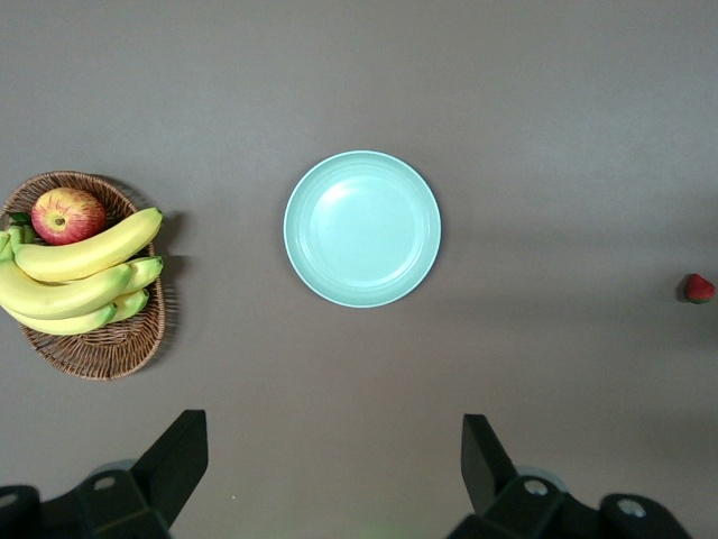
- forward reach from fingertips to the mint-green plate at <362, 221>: 412 millimeters.
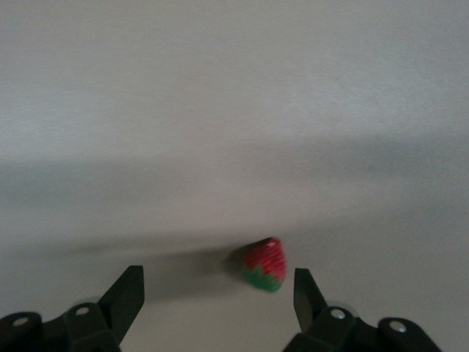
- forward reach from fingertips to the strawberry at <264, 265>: 21 millimeters.
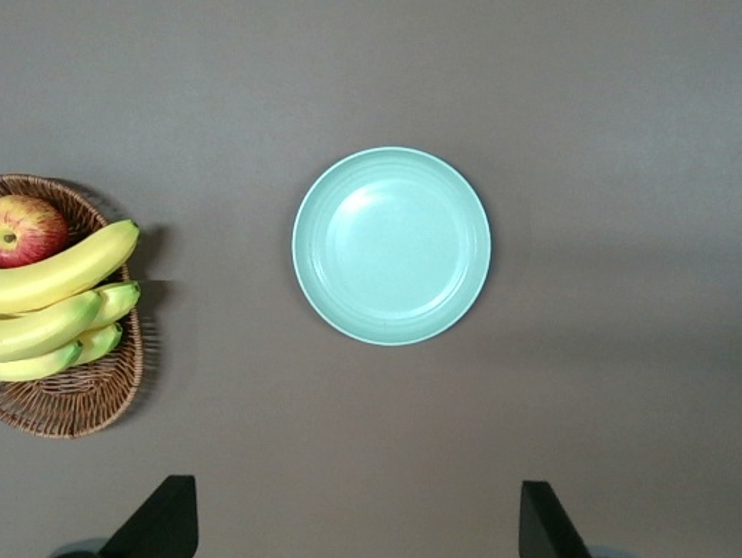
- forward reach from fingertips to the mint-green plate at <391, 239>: 415 millimeters.
